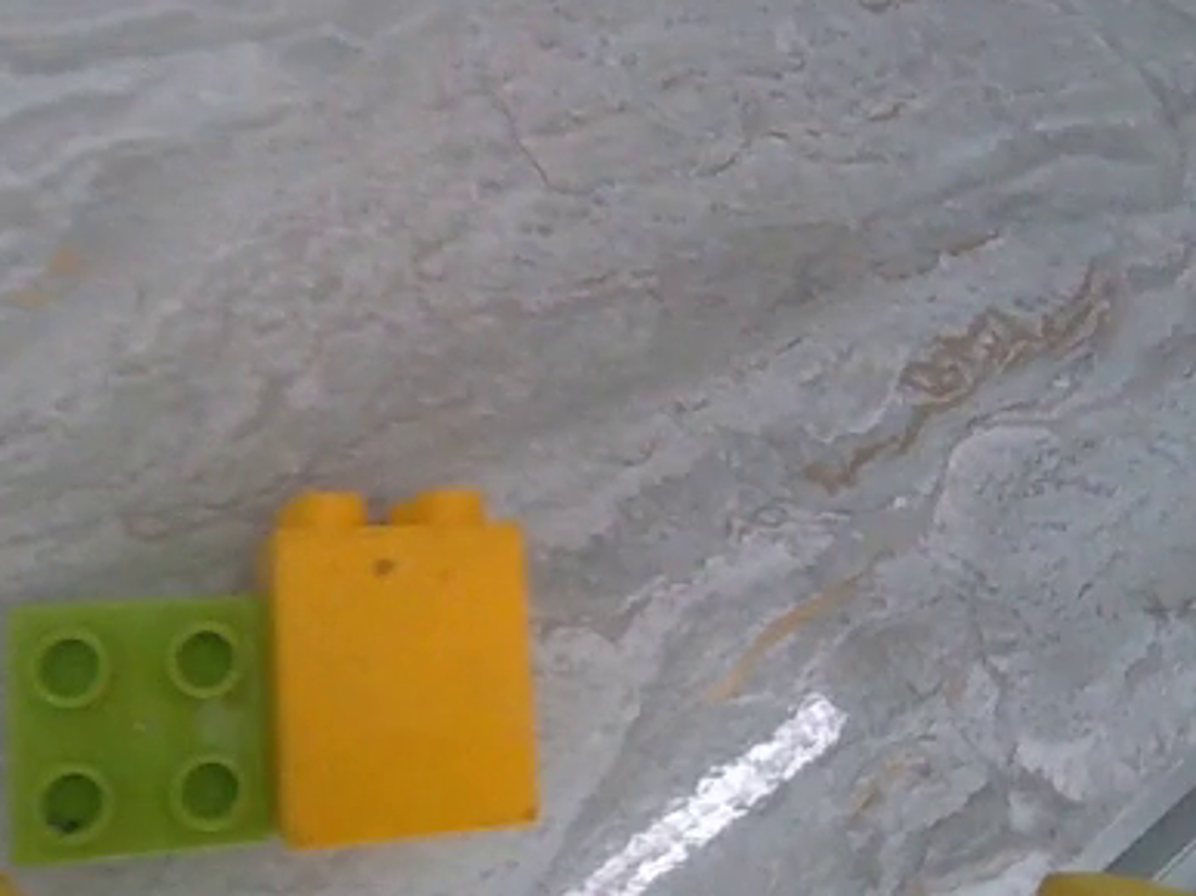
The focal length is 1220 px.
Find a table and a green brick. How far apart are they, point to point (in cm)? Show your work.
Table: at (801, 146), depth ~ 21.1 cm
Green brick: at (143, 727), depth ~ 15.0 cm
Offset across the image ~ 13.2 cm
Depth offset = 21.1 - 15.0 = 6.1 cm
Distance = sqrt(offset across the image**2 + depth offset**2) = sqrt(13.2**2 + 6.1**2) = 14.5 cm
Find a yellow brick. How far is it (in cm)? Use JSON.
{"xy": [400, 672], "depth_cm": 14.9}
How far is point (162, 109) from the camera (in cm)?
17.9
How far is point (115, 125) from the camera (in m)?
0.177
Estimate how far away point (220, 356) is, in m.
0.178
